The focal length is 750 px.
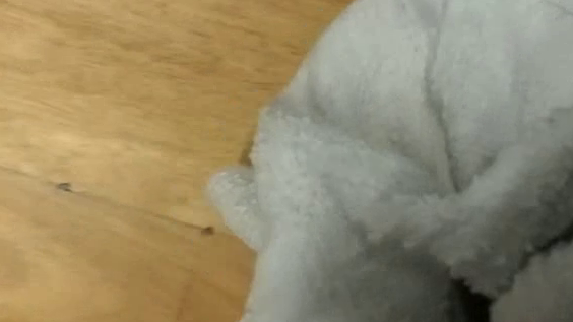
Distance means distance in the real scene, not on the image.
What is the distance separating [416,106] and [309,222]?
0.122 ft

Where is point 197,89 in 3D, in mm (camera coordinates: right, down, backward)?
(-41, -33, -363)

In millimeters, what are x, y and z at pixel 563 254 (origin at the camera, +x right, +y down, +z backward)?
(53, 18, -138)

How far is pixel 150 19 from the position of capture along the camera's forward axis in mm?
360

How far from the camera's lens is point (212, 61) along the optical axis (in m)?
0.363

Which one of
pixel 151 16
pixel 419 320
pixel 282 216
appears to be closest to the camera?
pixel 419 320

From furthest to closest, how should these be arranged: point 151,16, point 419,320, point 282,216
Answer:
1. point 151,16
2. point 282,216
3. point 419,320

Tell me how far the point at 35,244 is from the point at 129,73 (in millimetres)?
92

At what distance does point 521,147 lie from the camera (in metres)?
0.149

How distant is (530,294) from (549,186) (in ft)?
0.077

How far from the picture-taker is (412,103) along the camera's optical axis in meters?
0.172

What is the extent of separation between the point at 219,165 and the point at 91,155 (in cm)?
5.9

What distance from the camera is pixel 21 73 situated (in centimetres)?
35.8

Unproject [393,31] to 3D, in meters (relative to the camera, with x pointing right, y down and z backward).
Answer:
(0.025, -0.030, -0.175)

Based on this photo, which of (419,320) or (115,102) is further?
(115,102)

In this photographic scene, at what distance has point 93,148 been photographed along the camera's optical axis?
363 millimetres

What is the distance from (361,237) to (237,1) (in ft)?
0.706

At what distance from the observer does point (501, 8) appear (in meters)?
0.165

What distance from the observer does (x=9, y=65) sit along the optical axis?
35.8 centimetres

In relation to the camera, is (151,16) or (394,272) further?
(151,16)

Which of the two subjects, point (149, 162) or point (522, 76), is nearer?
point (522, 76)

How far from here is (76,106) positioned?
1.184 ft

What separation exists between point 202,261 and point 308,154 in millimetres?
204
